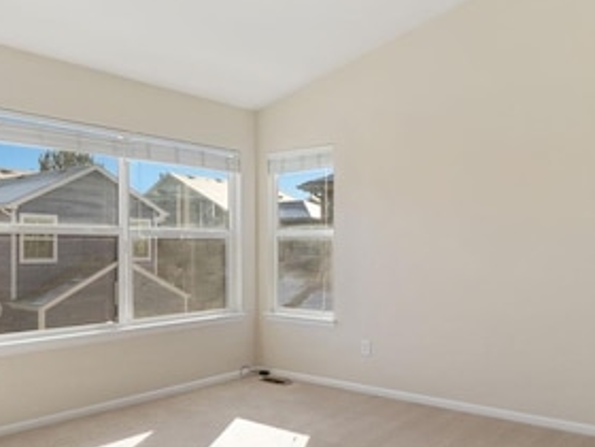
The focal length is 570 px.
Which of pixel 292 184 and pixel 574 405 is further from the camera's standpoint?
pixel 292 184

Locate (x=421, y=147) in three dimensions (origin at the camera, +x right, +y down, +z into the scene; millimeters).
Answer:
(908, -553, 4357)

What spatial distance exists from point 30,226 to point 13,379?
38.7 inches

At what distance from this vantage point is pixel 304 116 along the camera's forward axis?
4996mm

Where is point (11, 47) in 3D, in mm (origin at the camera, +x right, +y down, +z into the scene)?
(-1806, -1097, 3519)

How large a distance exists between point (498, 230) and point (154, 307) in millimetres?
2619

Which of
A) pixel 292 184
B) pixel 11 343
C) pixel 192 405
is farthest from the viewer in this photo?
pixel 292 184

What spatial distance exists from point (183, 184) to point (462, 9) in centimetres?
249

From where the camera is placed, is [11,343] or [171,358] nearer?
[11,343]

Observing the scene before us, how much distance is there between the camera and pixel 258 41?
4089 millimetres

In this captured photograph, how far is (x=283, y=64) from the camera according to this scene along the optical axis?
452 centimetres

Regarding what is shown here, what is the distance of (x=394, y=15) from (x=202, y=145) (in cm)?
180

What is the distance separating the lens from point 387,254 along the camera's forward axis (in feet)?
14.7

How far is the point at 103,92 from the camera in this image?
4036mm

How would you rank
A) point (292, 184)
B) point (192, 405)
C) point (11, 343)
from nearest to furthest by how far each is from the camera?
point (11, 343), point (192, 405), point (292, 184)

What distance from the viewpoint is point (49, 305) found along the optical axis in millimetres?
3752

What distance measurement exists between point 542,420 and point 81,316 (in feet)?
10.5

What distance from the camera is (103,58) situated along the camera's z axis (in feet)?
12.7

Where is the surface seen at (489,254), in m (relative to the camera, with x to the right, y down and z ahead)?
(1.31, 0.22, 4.03)

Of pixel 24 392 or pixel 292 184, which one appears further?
pixel 292 184

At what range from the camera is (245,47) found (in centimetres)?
414

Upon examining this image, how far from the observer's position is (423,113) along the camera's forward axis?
4352 millimetres

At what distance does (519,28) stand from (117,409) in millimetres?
3805
